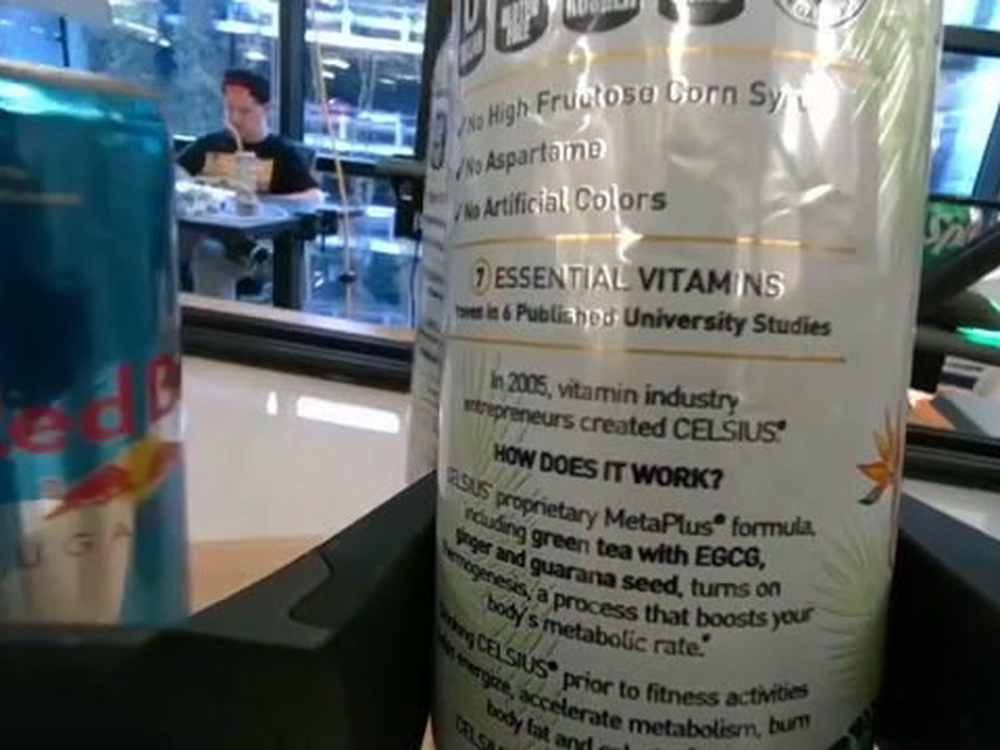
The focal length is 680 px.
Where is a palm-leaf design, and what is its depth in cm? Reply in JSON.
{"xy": [848, 559], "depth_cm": 6.5}
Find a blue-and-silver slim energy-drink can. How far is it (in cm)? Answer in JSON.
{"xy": [17, 357], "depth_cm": 10.7}
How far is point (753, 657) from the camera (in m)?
0.062
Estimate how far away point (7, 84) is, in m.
0.097
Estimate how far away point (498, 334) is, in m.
0.067
